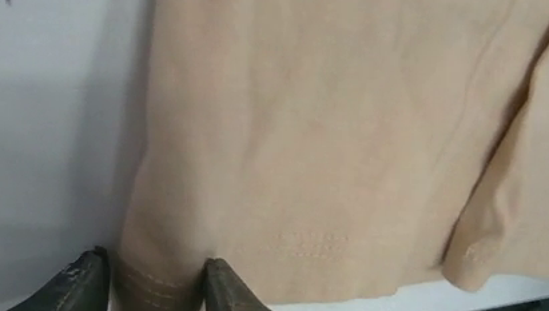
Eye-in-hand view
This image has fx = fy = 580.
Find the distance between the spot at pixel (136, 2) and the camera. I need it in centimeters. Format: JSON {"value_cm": 11.9}
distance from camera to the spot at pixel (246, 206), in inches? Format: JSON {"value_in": 6.3}
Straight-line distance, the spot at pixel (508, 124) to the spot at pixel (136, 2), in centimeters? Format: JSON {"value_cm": 14.9}
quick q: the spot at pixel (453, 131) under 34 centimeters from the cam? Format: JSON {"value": true}
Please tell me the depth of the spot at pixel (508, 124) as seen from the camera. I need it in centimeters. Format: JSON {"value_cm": 22.0}
